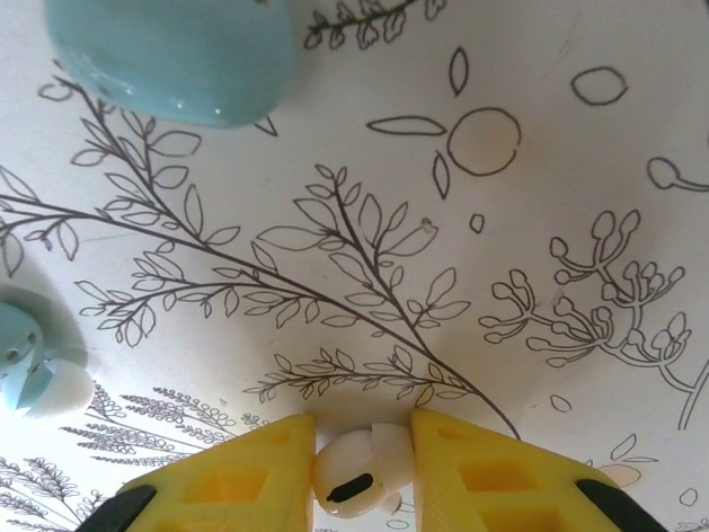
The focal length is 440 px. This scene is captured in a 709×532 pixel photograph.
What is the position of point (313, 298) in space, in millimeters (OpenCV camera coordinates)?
(-7, 5, 71)

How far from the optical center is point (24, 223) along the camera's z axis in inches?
2.50

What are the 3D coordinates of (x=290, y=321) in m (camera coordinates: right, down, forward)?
(-0.011, 0.009, 0.074)

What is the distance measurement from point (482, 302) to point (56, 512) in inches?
5.21

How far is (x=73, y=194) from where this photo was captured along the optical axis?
60 mm

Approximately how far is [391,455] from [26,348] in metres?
0.065

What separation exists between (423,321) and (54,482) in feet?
0.351

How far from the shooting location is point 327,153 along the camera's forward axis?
0.183 feet

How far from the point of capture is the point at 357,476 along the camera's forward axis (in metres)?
0.083

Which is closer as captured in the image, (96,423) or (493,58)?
(493,58)

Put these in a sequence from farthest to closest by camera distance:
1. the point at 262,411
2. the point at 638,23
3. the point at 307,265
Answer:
the point at 262,411
the point at 307,265
the point at 638,23

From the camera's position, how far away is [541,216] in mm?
61

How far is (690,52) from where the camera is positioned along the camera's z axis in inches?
1.87

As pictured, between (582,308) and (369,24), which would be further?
(582,308)

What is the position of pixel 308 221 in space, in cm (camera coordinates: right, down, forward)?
(-0.6, -0.6, 6.2)

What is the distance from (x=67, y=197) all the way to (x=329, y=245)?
37mm

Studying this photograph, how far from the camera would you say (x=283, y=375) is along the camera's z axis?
83 mm

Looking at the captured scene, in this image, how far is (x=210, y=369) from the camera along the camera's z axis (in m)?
0.082

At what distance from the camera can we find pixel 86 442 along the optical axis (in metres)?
0.100

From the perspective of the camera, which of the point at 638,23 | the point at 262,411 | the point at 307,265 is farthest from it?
the point at 262,411

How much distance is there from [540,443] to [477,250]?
0.056 meters

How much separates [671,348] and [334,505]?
68 mm
